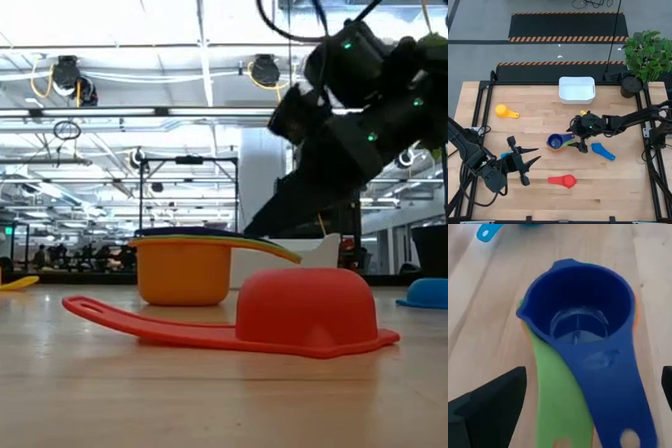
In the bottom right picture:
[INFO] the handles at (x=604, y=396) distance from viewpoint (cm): 11
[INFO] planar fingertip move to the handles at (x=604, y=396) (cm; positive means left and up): (-1, -1)
